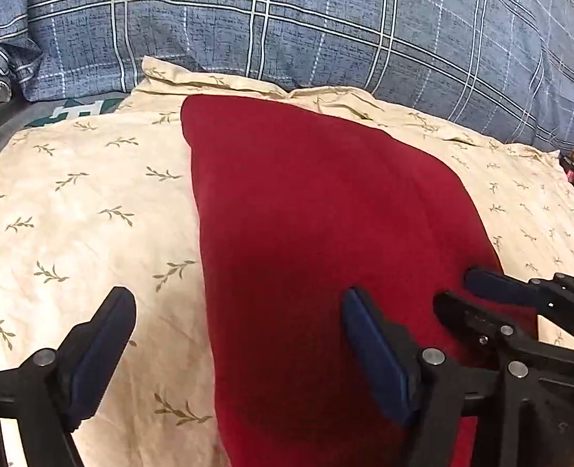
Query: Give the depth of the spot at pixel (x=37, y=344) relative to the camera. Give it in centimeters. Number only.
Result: 12.1
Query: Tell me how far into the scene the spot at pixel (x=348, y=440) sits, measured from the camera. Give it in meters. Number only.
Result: 0.101
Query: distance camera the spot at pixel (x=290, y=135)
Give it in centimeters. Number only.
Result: 17.4
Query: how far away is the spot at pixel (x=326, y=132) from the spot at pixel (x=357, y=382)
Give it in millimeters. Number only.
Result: 139
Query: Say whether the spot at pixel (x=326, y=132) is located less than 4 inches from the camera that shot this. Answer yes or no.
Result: no
